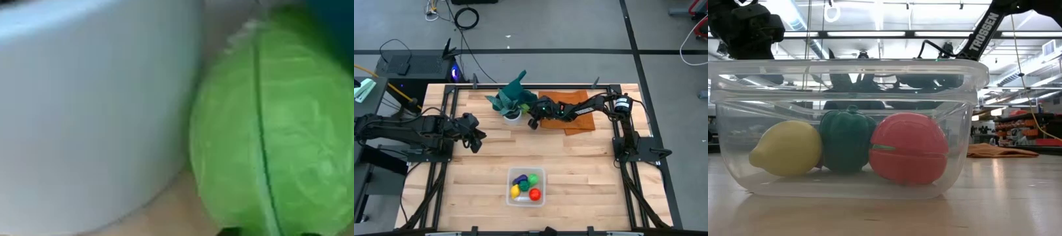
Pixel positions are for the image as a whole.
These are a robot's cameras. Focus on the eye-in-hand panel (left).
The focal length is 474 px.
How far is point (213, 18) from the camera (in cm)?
18.8
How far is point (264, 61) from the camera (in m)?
0.113
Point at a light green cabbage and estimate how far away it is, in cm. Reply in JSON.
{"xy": [286, 145], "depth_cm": 10.8}
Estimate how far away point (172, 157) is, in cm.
13.8
